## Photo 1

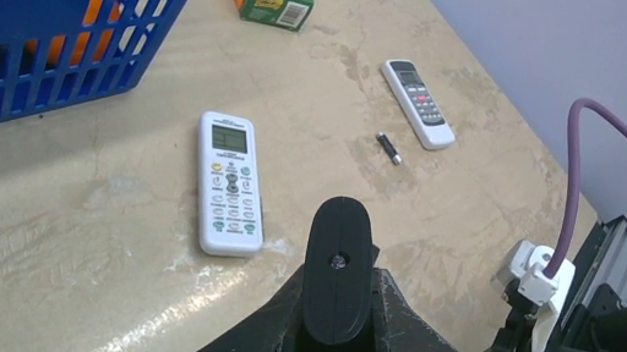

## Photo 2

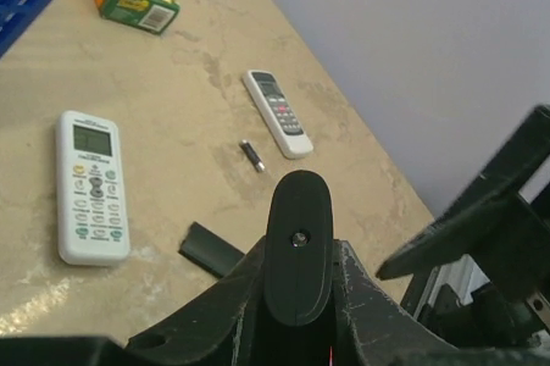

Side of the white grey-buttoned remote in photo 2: left.
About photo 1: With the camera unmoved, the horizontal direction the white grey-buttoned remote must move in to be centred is left.
